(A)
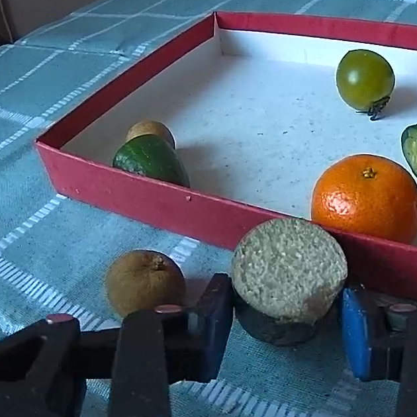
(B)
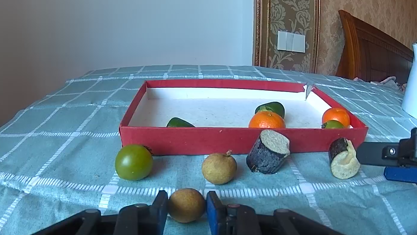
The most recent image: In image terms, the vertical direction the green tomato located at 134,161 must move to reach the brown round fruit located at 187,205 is down.
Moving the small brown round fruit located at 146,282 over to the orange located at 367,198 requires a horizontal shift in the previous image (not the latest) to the right.
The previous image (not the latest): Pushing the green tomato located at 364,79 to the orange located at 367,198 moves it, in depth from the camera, closer
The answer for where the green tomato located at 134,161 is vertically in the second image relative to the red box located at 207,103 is down.
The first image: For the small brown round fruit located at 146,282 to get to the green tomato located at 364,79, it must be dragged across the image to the right.
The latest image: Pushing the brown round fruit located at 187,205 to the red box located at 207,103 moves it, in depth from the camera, farther
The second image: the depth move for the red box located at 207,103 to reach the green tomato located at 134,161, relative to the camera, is closer
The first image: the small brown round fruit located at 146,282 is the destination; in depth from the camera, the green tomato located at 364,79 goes closer
